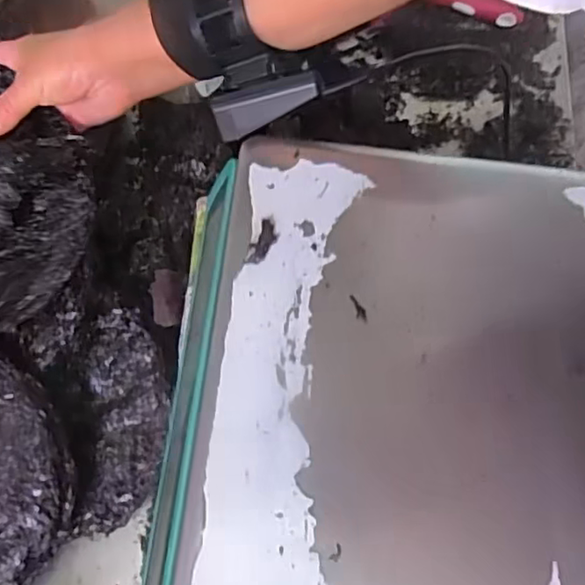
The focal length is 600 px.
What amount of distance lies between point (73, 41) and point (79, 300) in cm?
18.1

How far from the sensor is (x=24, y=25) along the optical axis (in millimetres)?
620

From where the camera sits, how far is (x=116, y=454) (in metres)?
0.441

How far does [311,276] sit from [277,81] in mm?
123

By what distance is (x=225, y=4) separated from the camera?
33.9cm

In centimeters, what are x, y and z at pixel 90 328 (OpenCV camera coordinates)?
(-15.9, 2.9, 45.5)

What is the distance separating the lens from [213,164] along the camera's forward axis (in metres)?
0.556

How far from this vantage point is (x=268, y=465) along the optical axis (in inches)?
11.82

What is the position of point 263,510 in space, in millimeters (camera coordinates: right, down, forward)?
(-15, 107, 292)

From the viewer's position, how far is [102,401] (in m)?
0.450

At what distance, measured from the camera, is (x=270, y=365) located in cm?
31.9

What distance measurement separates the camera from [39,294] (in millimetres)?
427

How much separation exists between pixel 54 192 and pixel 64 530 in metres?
0.243

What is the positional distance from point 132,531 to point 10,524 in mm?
103

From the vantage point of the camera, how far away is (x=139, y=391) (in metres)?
0.449

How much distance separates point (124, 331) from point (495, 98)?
0.434m

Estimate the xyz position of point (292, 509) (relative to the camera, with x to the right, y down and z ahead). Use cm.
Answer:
(-0.1, 10.6, 29.3)

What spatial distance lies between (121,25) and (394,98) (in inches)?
12.57
